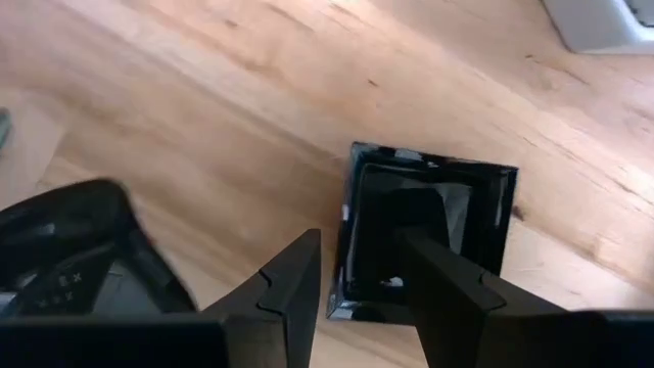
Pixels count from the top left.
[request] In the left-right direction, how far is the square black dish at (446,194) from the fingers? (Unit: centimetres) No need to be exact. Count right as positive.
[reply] 3
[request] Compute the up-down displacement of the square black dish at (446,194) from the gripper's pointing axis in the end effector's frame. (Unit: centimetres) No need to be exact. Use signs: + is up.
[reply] 1
